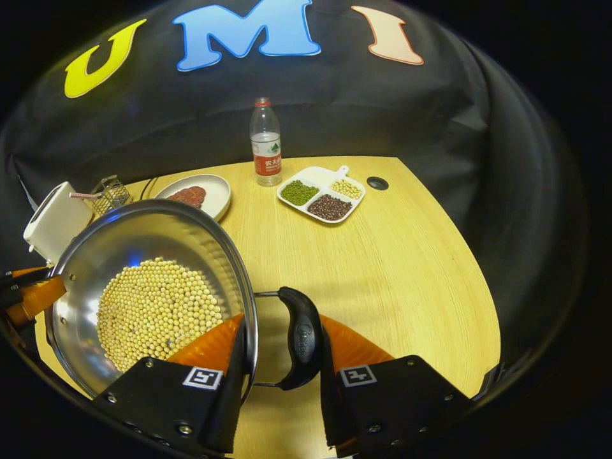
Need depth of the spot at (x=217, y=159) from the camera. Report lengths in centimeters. 52.5 cm
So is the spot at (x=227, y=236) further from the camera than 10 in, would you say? no
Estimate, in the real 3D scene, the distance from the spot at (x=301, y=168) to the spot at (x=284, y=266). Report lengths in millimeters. 325 mm
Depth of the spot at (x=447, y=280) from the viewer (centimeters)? 29.4 cm
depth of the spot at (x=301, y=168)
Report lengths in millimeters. 523 mm
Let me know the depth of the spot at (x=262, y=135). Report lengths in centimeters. 36.0 cm
